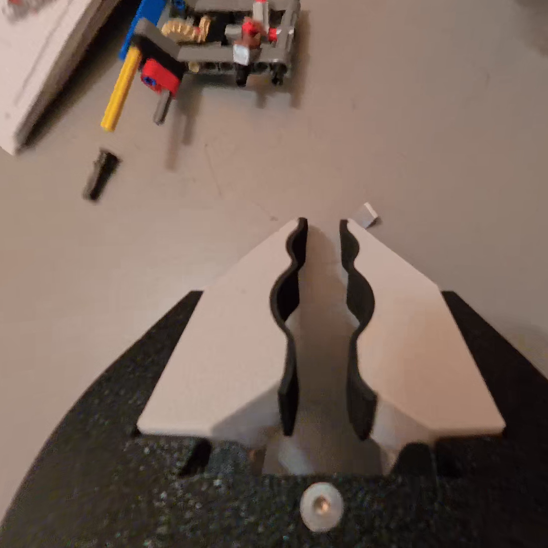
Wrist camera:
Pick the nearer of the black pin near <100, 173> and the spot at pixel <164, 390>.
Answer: spot at pixel <164, 390>
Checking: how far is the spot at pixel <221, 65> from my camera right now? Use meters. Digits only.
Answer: 0.163
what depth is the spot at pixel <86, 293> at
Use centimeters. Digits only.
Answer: 17.1
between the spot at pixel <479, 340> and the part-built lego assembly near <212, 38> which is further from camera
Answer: part-built lego assembly near <212, 38>
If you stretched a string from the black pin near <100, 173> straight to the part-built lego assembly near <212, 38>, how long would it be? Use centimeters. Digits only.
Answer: 8.1
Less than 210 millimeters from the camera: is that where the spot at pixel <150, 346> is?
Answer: yes
